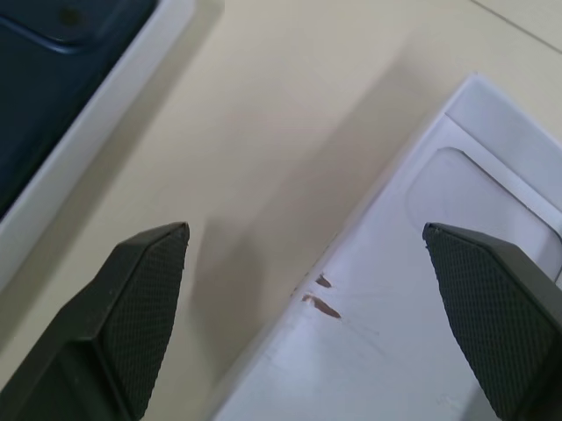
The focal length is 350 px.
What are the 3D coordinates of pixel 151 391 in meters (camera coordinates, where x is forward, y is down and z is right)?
(0.071, 0.038, -0.026)

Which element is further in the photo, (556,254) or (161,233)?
(556,254)

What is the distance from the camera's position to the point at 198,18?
12.6 centimetres

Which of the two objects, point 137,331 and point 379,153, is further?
point 379,153

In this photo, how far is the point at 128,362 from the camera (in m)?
0.063

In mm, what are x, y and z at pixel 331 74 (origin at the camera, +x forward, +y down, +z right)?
(134, -53, 21)

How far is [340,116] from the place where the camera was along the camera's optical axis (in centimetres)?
13.1

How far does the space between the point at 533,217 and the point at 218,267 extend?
0.389 feet

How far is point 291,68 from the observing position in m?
0.131

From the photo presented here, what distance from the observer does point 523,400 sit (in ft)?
0.205

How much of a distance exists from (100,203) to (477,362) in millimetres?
110

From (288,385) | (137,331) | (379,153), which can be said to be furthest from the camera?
(379,153)

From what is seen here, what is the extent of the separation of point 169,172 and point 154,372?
64 millimetres

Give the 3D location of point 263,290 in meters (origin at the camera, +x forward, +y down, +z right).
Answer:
(0.112, 0.026, -0.004)

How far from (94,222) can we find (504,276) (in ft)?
0.357

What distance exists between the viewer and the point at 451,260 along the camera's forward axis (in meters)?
0.086

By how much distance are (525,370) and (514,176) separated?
9.5 cm

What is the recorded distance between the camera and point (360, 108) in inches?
5.22

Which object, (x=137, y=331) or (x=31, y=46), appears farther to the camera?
(x=31, y=46)

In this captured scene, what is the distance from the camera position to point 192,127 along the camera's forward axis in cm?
11.9

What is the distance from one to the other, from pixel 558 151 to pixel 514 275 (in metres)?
0.093

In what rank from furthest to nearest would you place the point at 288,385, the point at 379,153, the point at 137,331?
the point at 379,153, the point at 288,385, the point at 137,331

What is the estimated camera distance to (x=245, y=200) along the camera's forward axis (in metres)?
0.118
